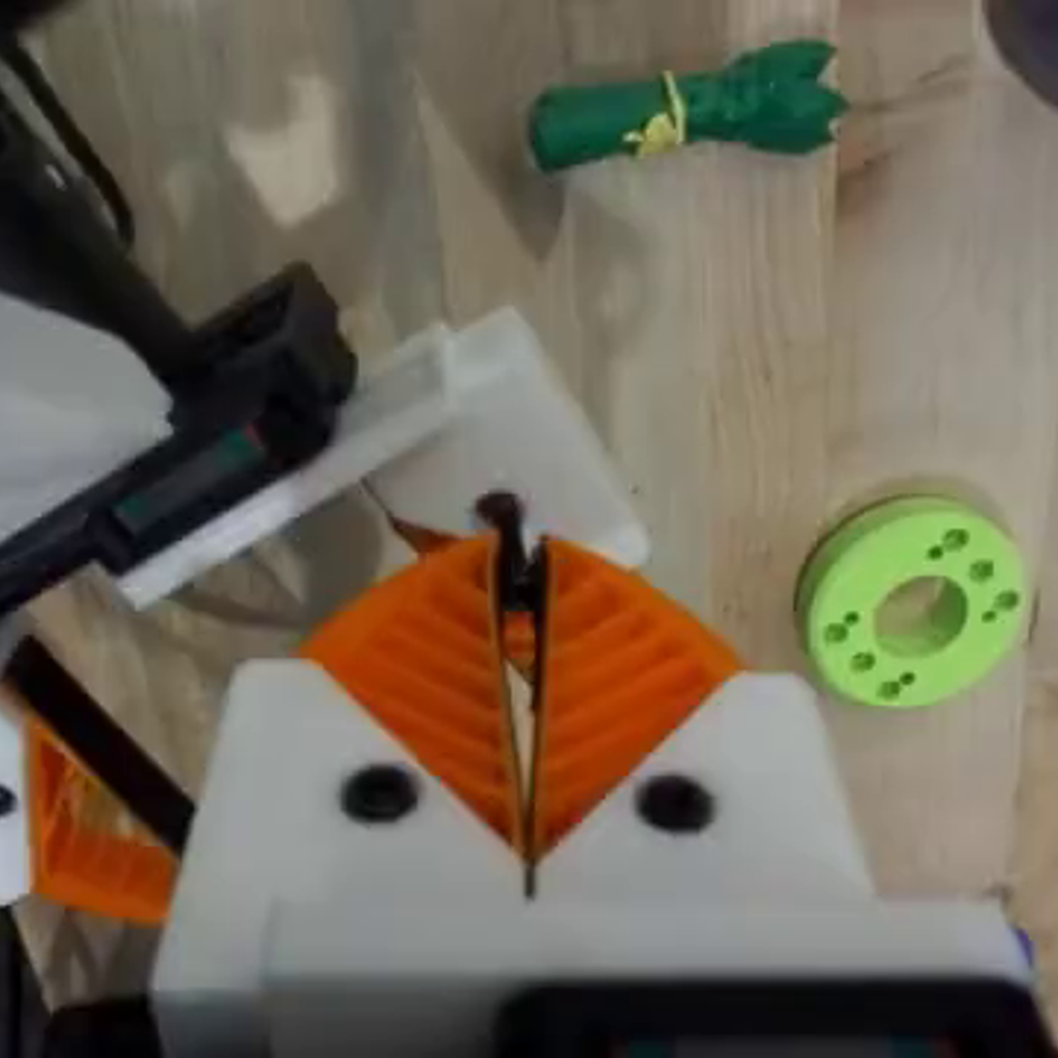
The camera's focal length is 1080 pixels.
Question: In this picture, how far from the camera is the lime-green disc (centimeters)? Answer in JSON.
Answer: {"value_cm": 43.8}

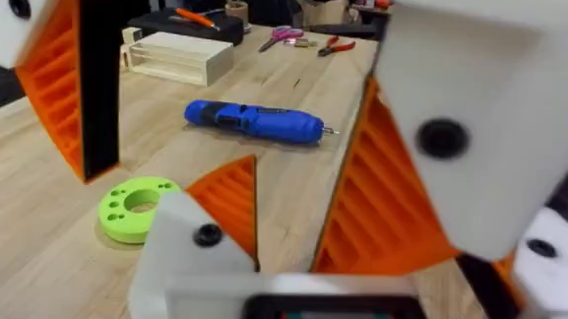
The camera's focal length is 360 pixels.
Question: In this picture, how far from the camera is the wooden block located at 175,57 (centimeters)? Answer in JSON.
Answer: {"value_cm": 69.5}

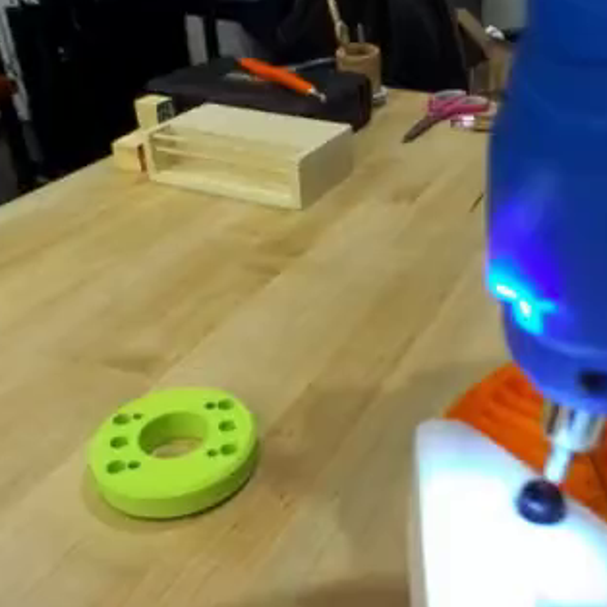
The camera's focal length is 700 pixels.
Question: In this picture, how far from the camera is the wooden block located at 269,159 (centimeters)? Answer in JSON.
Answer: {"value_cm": 68.2}

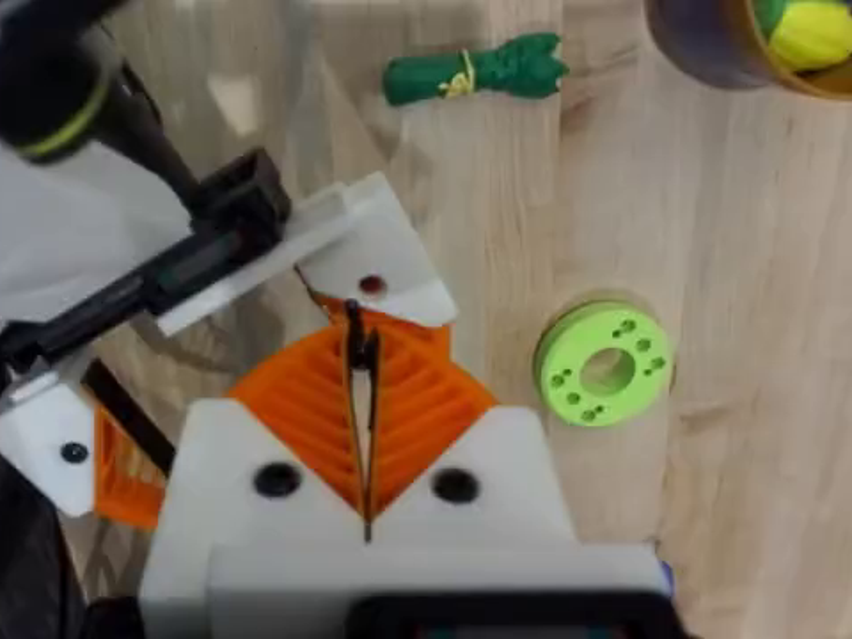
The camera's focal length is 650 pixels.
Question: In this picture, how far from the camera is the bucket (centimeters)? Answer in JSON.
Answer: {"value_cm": 32.4}

